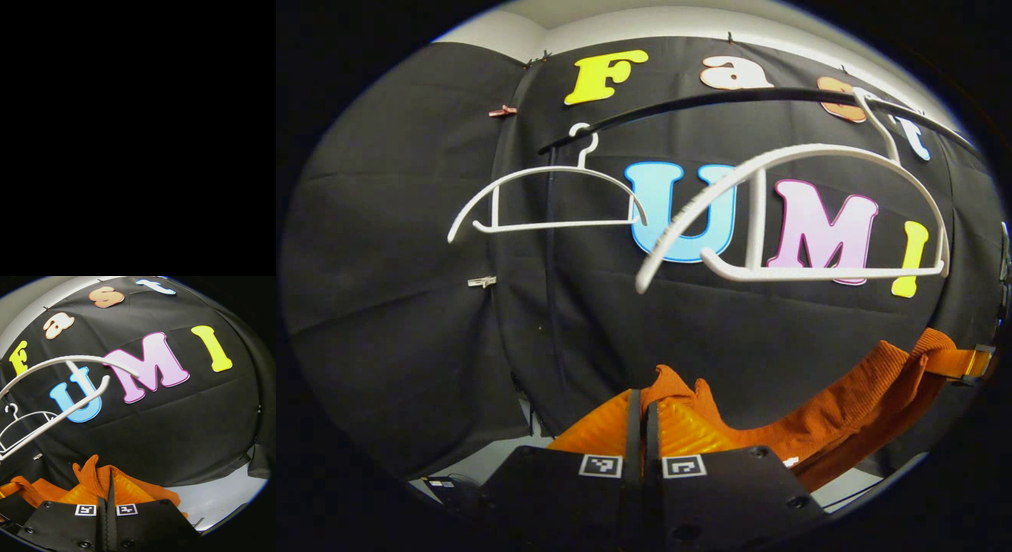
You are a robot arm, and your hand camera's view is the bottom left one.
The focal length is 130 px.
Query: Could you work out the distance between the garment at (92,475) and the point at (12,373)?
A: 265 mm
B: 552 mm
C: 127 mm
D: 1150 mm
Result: D
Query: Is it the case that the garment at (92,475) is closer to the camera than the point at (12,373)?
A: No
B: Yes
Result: B
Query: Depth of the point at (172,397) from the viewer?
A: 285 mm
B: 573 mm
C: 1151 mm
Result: B
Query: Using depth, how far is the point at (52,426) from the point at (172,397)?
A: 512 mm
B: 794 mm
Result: B
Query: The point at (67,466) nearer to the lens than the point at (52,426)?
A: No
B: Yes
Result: A
